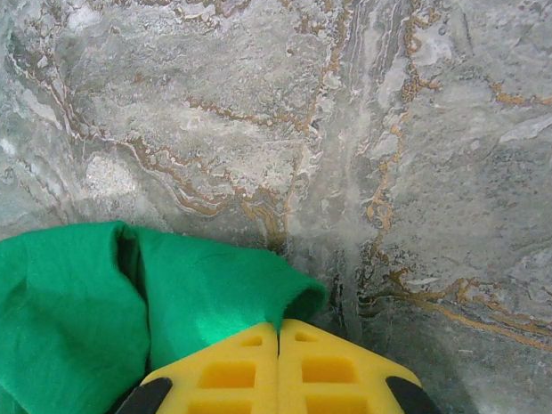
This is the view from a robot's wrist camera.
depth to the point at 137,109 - 204 millimeters
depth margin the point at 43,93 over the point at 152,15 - 75 millimeters
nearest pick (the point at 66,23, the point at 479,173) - the point at 479,173
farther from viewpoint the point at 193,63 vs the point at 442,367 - the point at 193,63
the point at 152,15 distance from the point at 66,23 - 97 millimeters
